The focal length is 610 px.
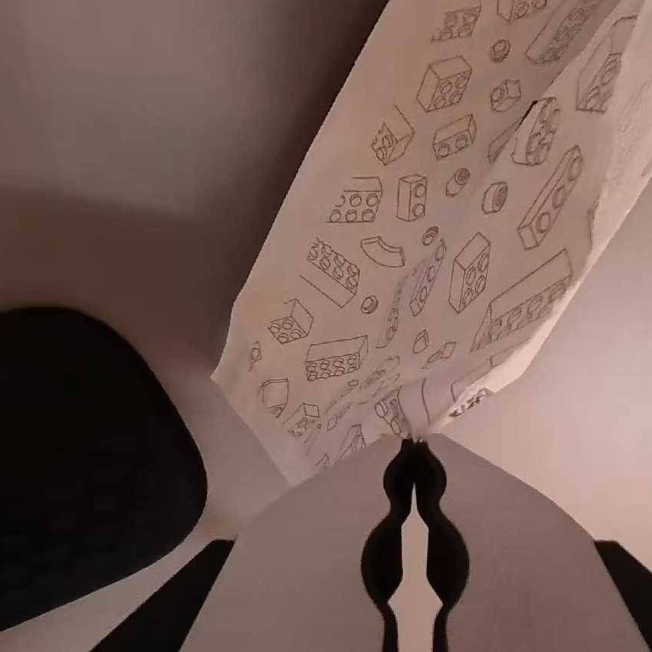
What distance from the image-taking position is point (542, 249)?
0.147 metres

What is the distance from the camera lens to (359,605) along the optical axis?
7.7cm

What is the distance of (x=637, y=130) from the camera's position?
14.6cm

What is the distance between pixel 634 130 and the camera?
14.5cm

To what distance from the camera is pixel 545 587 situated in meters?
0.076

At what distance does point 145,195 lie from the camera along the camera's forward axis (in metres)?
0.287

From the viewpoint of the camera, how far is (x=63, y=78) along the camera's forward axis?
11.19 inches

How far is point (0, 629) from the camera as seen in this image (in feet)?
0.969
